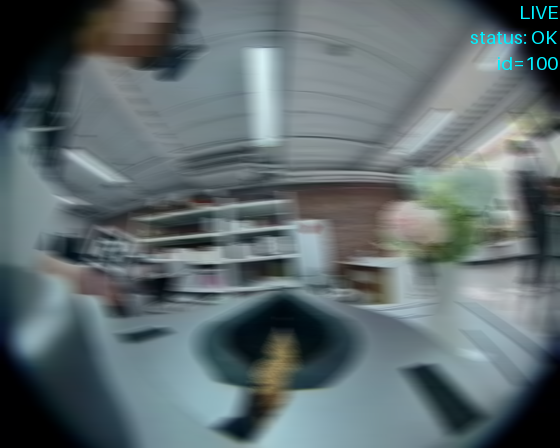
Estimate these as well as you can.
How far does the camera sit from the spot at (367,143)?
7ft.
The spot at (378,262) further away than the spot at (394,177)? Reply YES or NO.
NO
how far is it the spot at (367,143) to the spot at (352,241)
Best guess: 7ft.
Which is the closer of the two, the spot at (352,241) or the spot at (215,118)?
The closer one is the spot at (215,118).
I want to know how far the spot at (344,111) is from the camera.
The depth is 5ft.
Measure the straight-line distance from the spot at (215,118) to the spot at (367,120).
The distance is about 8ft.
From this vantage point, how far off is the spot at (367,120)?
I'd say 5ft.
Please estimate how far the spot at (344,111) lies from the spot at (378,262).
About 7ft.
